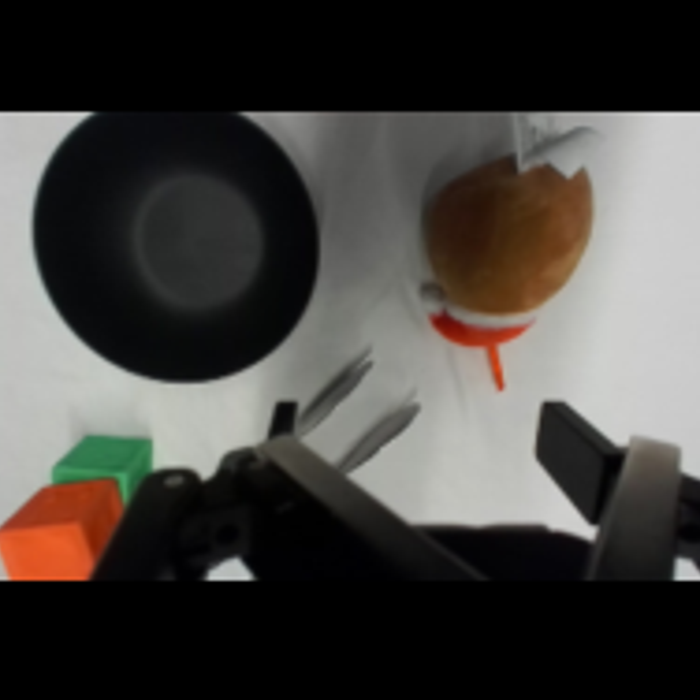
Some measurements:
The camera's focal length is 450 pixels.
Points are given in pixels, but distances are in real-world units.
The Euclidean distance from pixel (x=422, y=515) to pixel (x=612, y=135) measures 32.7 cm.
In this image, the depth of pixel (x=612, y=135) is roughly 32.5 cm.
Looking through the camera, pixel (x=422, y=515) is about 39.6 cm away.
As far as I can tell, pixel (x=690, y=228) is 34.6 cm from the camera.
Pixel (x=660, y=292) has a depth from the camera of 35.7 cm.
